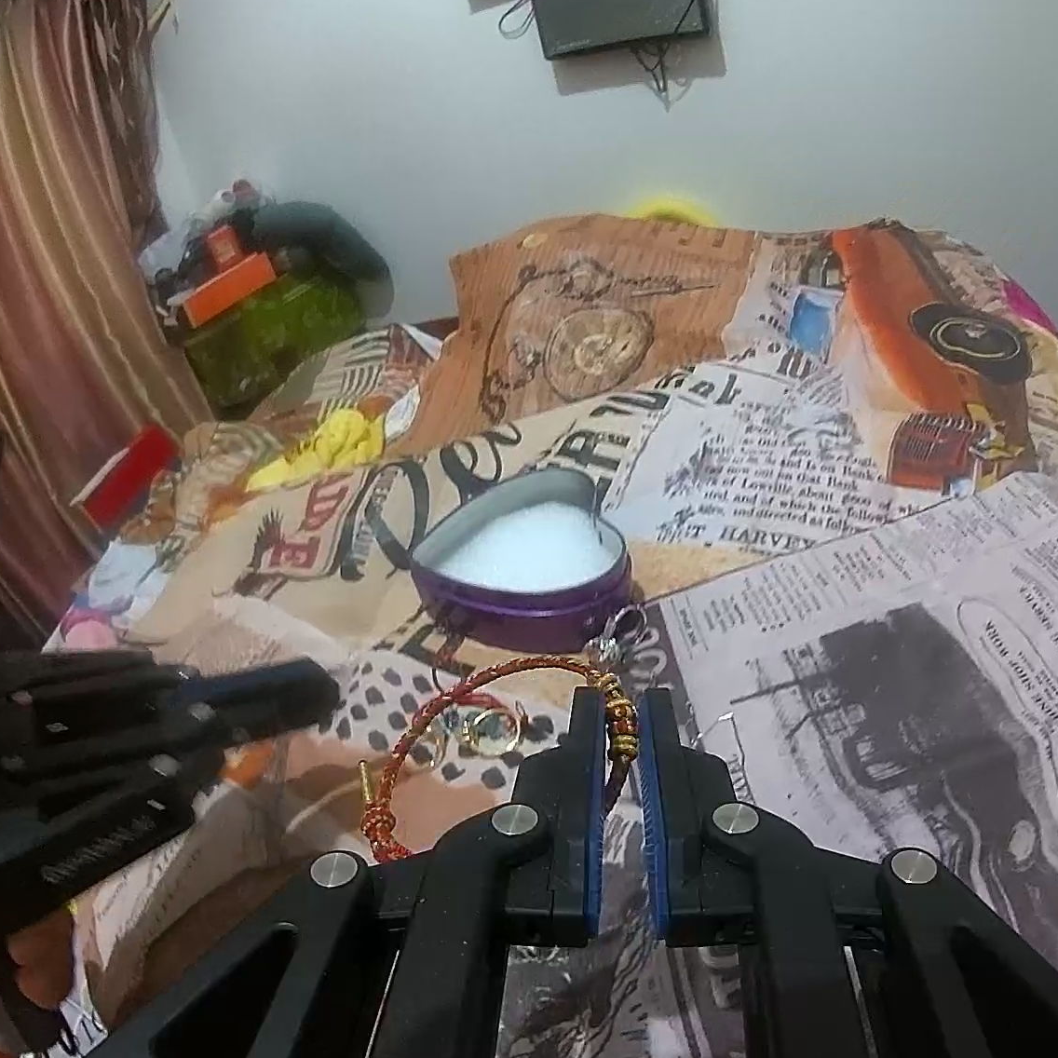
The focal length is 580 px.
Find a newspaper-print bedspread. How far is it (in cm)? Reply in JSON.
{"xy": [956, 658], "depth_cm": 19.6}
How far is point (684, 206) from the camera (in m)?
1.229
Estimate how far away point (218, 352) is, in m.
1.340
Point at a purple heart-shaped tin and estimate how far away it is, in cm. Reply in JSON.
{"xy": [518, 617], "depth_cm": 23.4}
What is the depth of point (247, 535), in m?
0.384
